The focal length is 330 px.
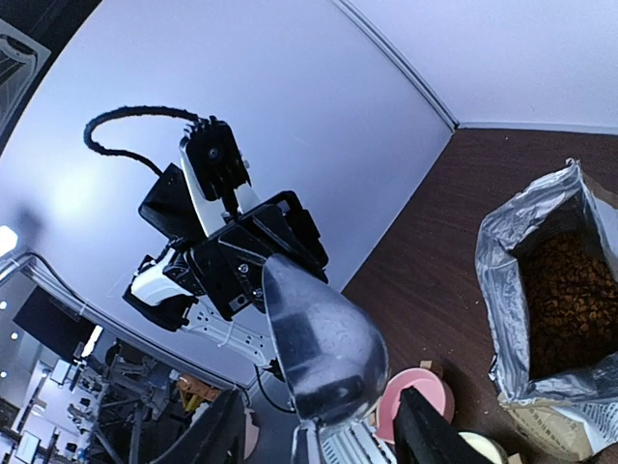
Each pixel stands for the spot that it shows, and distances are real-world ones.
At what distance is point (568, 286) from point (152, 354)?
2.926 ft

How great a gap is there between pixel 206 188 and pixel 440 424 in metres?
0.193

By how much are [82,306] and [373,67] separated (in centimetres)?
98.0

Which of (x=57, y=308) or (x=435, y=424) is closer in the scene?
(x=435, y=424)

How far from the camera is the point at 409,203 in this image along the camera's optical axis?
0.841 m

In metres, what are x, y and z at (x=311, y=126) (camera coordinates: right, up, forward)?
(-0.006, 0.253, 0.777)

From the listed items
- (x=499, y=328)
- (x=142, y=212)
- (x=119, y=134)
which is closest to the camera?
(x=499, y=328)

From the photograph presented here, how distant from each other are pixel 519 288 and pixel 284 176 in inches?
25.02

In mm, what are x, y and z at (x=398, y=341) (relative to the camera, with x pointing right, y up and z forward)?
(165, -218, 602)

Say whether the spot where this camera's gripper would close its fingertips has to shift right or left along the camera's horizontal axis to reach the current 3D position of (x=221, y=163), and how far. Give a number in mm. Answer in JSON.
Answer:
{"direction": "left", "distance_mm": 64}

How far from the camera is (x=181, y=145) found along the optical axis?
192 millimetres

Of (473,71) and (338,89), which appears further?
(338,89)

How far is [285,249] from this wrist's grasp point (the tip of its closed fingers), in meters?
0.118

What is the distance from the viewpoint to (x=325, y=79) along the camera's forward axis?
76.2 centimetres

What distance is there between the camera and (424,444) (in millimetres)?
67

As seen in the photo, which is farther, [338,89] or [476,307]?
[338,89]

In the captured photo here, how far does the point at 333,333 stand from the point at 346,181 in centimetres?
75.3

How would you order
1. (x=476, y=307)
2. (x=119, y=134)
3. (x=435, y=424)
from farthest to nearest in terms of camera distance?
(x=119, y=134) > (x=476, y=307) > (x=435, y=424)

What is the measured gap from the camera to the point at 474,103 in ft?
2.452

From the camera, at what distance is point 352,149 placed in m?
0.825

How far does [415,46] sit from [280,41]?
1.115 ft

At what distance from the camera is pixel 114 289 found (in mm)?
700

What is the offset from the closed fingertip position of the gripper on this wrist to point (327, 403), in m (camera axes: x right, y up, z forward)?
(0.003, 0.000, 0.002)

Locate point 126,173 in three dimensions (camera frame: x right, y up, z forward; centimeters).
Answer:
(-42.6, 12.8, 65.8)

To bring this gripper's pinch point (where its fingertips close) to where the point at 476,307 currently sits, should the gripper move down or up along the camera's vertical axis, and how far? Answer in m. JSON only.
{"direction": "down", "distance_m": 0.080}

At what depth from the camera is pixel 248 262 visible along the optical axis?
0.213 metres

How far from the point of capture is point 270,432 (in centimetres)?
69.9
